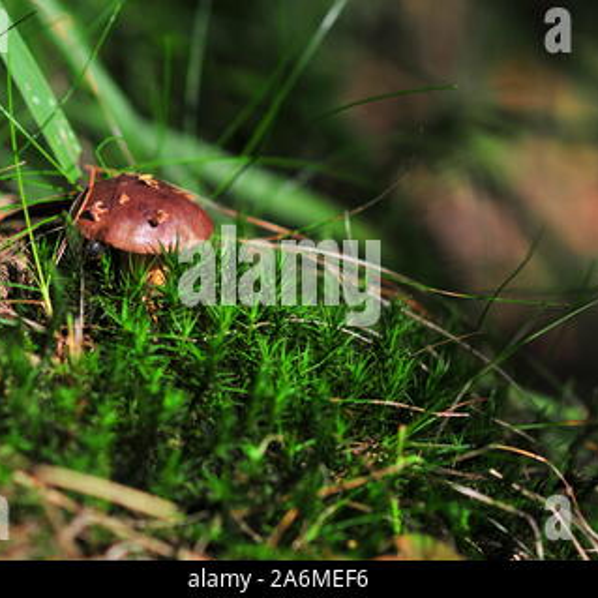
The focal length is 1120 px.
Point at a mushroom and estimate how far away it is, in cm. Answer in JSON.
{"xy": [143, 218], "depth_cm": 44.6}
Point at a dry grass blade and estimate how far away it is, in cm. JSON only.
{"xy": [109, 492], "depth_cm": 35.4}
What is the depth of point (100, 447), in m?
0.359
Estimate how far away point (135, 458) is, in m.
0.369
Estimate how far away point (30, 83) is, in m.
0.491
